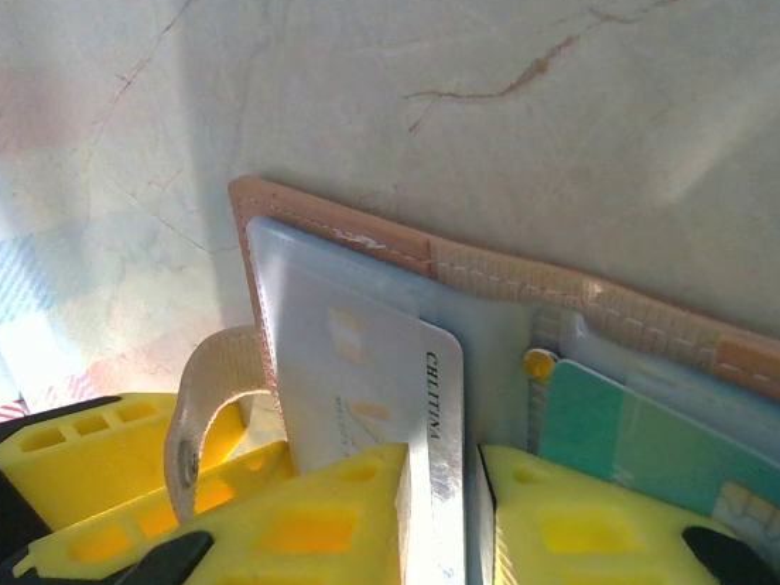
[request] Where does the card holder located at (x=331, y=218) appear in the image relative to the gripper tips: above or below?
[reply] above
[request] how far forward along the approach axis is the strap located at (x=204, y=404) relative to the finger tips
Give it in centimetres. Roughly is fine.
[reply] 4 centimeters
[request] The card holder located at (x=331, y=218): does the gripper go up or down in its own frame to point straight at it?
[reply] up
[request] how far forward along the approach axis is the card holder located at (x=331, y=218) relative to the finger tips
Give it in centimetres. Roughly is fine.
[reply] 3 centimeters
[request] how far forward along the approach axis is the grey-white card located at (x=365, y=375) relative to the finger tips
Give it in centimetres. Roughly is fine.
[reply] 2 centimeters
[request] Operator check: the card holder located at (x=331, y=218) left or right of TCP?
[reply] left
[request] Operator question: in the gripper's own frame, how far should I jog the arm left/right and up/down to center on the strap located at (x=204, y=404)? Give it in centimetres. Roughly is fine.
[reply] 6 centimeters left, then 2 centimeters down
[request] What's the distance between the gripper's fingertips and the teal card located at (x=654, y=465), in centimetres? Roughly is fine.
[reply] 4 centimeters
